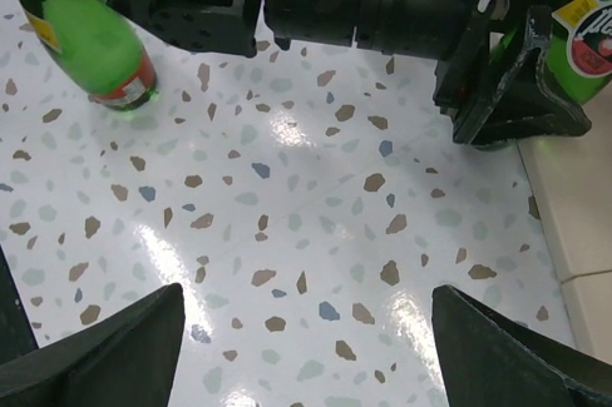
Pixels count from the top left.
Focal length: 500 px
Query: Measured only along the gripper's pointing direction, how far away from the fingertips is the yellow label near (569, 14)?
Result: 18.0 cm.
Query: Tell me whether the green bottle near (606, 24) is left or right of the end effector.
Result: Right.
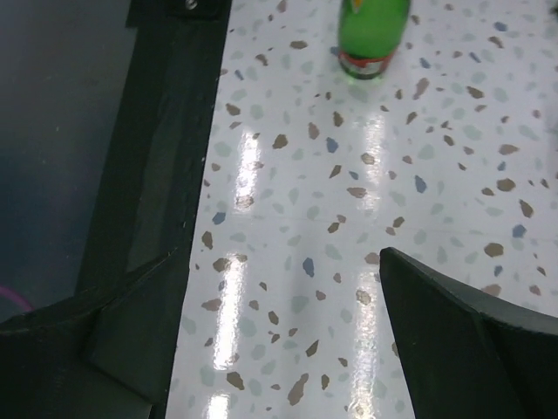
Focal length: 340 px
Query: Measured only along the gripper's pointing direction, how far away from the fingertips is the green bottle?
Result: 25.6 cm.
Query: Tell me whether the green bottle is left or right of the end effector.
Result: Right.
